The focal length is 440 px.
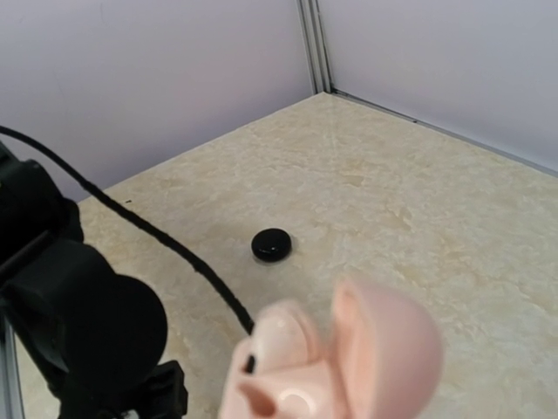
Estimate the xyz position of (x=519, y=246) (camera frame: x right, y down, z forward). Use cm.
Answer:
(27.5, 4.1, 46.3)

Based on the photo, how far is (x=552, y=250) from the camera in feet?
1.459

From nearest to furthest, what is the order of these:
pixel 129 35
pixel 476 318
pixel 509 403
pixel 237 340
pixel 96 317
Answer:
pixel 96 317 → pixel 509 403 → pixel 476 318 → pixel 237 340 → pixel 129 35

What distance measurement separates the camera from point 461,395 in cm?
34.1

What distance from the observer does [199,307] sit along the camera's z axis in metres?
0.495

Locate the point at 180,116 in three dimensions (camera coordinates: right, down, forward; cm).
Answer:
(-18.8, -18.5, 86.5)

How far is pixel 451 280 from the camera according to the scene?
448 millimetres

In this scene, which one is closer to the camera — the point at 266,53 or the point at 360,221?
the point at 360,221

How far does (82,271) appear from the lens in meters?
0.193

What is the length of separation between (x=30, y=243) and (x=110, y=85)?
606 millimetres

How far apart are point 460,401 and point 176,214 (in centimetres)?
47.4

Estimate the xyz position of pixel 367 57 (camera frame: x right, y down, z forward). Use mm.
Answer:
(184, -302, 847)

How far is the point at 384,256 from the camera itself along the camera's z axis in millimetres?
500

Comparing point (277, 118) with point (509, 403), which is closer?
point (509, 403)

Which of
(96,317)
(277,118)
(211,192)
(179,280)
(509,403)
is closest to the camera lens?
(96,317)

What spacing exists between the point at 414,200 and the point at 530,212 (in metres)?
0.149

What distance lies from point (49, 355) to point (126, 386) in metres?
0.044

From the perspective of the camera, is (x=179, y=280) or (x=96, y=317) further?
(x=179, y=280)

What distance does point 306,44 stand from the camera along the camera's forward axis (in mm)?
945

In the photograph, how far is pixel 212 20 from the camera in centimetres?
81.9

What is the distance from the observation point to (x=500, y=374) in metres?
0.347

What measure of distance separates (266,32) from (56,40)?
41.8 cm

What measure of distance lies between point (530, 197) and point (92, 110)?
724mm
